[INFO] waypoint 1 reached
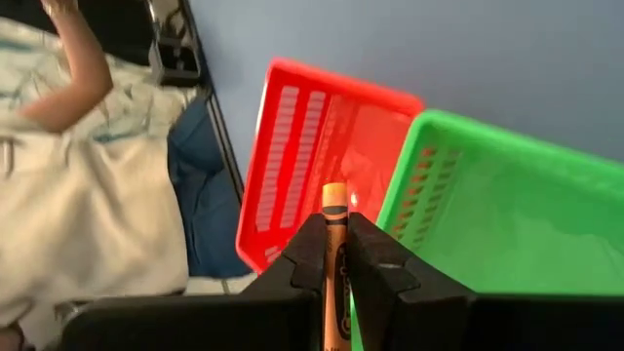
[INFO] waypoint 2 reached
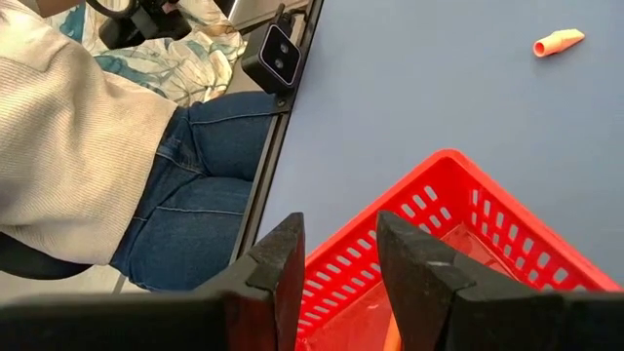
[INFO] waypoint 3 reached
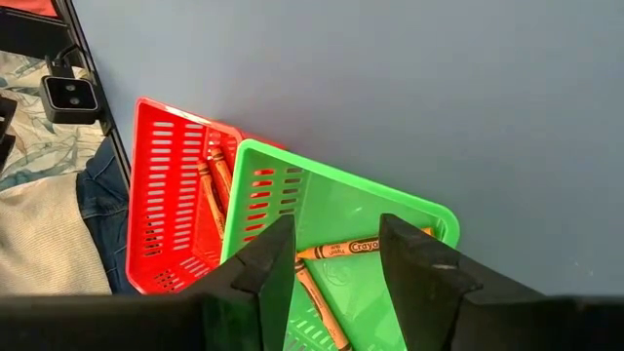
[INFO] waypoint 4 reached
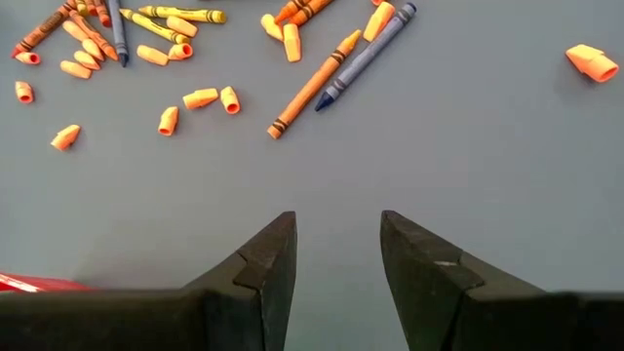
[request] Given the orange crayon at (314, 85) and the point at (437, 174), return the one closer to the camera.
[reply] The point at (437, 174).
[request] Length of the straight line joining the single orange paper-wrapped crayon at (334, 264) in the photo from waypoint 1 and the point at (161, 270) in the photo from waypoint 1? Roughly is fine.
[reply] Roughly 633 millimetres.
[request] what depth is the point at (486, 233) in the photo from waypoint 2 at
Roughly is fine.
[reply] Roughly 157 millimetres.
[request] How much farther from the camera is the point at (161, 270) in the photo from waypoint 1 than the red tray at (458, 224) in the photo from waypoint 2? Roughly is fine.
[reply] 445 millimetres.
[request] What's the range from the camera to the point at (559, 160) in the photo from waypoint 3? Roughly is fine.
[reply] Roughly 137 millimetres.
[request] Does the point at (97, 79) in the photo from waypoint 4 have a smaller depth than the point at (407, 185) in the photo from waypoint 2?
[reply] No.
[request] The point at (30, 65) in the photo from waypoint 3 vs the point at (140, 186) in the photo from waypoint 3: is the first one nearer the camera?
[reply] No.
